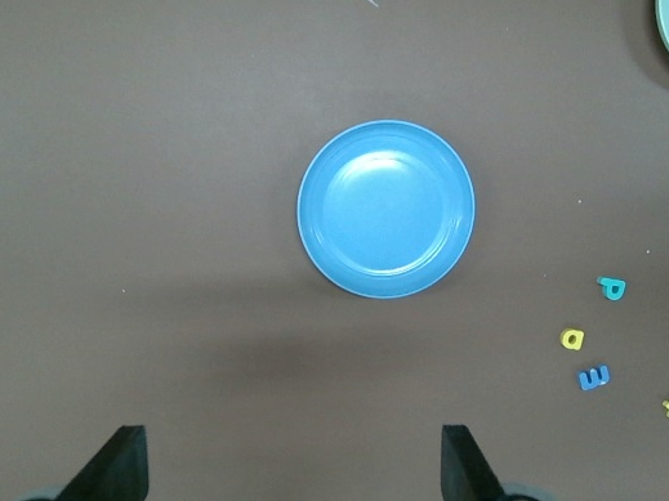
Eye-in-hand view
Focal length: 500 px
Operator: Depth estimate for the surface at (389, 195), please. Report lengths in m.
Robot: Roughly 0.566 m from the viewpoint.
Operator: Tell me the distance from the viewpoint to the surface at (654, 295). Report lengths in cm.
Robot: It's about 61.1 cm away.
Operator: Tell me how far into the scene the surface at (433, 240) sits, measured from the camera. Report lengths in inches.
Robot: Its depth is about 22.6 in.
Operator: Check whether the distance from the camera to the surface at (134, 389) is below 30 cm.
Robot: No
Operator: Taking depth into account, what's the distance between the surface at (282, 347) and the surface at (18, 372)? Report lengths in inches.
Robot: Approximately 12.3 in.
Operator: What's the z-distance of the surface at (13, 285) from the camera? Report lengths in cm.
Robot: Roughly 56.2 cm from the viewpoint.
